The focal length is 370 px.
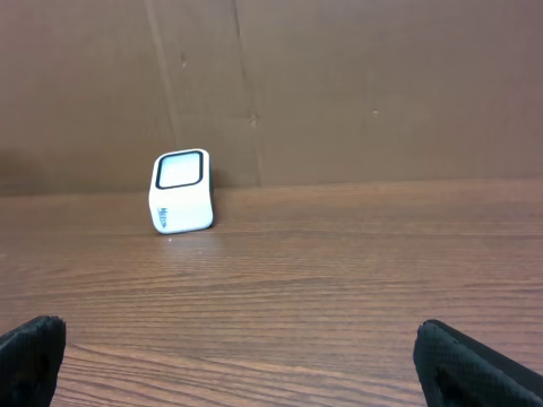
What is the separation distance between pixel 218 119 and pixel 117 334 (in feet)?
1.26

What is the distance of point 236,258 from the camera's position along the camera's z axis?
1.502ft

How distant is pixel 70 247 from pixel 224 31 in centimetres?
40.5

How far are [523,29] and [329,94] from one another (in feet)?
0.81

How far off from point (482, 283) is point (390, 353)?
0.436 ft

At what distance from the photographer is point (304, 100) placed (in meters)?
0.58

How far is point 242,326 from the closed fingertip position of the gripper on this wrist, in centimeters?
27.3

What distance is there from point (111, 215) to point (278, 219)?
0.989 feet

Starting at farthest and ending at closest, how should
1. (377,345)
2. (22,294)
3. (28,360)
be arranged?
(22,294) → (377,345) → (28,360)

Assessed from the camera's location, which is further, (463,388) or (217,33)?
(217,33)

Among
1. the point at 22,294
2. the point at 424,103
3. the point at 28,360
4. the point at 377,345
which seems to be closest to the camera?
the point at 28,360

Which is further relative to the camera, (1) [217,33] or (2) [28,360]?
(1) [217,33]

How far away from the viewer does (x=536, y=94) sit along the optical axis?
516 mm

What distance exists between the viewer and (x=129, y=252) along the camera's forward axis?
0.50m

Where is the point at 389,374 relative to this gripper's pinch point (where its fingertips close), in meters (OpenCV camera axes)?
(0.099, 0.099, 0.198)

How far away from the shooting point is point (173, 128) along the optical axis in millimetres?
645

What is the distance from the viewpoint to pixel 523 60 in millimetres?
501

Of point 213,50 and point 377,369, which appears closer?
point 377,369

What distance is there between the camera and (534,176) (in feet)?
1.85

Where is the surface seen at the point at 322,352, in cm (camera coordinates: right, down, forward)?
(4.3, 12.6, 31.7)

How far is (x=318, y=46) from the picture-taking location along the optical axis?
0.54 m

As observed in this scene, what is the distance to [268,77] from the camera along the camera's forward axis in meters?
0.57

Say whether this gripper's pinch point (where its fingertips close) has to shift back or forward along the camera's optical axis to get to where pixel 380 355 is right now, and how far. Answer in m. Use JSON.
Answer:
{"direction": "forward", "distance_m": 0.215}

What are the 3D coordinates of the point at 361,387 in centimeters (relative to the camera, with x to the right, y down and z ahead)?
(6.8, 13.9, 28.4)

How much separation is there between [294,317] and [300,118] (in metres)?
0.34

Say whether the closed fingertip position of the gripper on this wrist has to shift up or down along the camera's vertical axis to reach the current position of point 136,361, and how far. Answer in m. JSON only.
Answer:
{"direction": "down", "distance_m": 0.110}

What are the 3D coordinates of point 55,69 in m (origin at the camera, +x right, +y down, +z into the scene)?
(-0.397, -0.247, 0.640)
